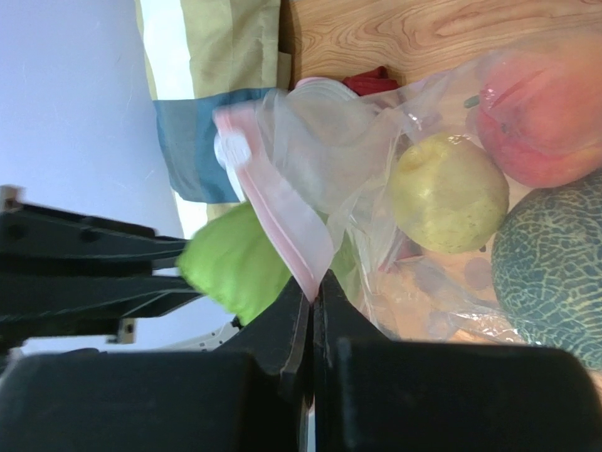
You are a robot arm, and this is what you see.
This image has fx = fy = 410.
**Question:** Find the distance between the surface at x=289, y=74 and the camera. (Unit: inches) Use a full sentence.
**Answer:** Seen from the camera, the surface at x=289, y=74 lies at a depth of 23.6in.

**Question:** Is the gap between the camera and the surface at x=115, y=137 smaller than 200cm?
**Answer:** Yes.

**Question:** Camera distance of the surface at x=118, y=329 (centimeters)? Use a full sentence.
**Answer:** The depth of the surface at x=118, y=329 is 25.9cm.

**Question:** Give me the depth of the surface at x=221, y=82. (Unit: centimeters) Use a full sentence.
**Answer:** From where the picture was taken, the surface at x=221, y=82 is about 57.8cm away.

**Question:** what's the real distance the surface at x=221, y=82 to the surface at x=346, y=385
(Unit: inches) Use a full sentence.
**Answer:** The surface at x=346, y=385 lies at a distance from the surface at x=221, y=82 of about 23.6in.

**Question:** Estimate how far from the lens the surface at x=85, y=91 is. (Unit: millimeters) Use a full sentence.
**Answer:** The estimated depth of the surface at x=85, y=91 from the camera is 766mm.

